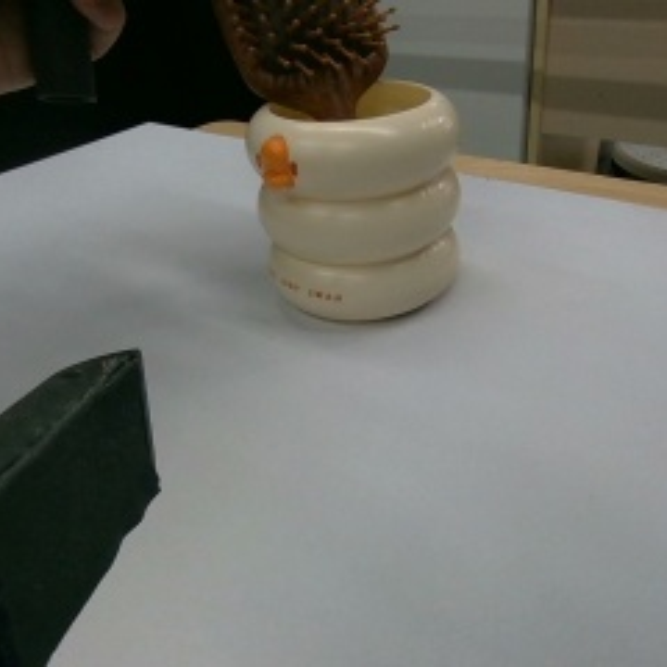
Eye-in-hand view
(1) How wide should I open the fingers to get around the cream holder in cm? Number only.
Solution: 9.7
